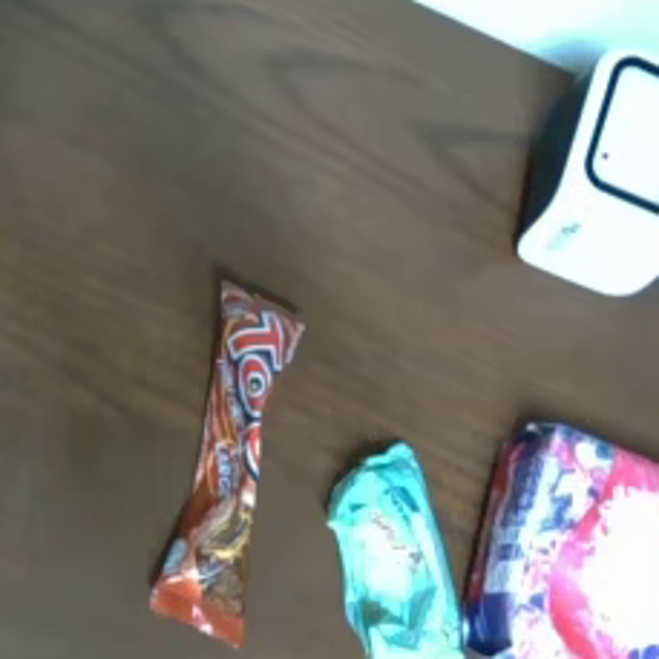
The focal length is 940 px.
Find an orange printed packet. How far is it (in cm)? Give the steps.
Position in the image: (197, 597)
Opposite edges: (195, 626), (257, 298)
Span in pixels = √((257 − 195)² + (626 − 298)²) = 334 px
True span ≈ 16.8 cm
Distance = focal length × true span ÷ span in pixels = 940 × 16.8 ÷ 334 = 47.3 cm
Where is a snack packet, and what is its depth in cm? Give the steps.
Position in the image: (395, 565)
Opposite edges: (342, 583), (446, 561)
Span in pixels = √((446 − 342)² + (583 − 561)²) = 106 px
True span ≈ 5.3 cm
Distance = focal length × true span ÷ span in pixels = 940 × 5.3 ÷ 106 = 47.0 cm
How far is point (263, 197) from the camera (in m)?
0.54
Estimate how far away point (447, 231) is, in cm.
57.0
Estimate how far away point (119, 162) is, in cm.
52.3
